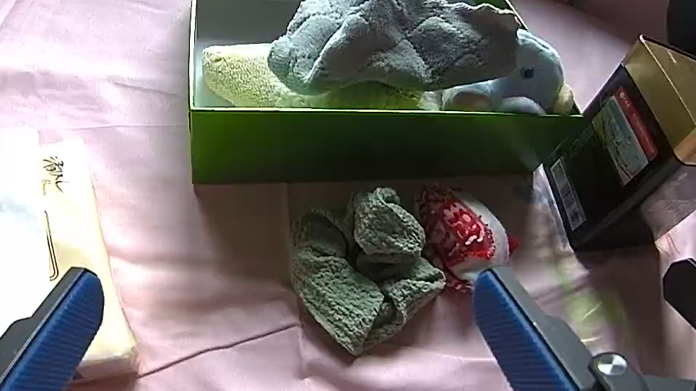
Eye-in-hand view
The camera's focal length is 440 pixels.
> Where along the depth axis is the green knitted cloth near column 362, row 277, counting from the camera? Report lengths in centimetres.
approximately 23.2 centimetres
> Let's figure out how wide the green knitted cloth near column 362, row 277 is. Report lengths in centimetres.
approximately 7.6 centimetres
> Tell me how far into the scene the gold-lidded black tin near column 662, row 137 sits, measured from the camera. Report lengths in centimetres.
approximately 20.7 centimetres
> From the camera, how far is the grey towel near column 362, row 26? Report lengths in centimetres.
approximately 23.0 centimetres
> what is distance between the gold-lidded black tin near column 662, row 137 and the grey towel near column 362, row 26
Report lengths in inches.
approximately 8.1 inches
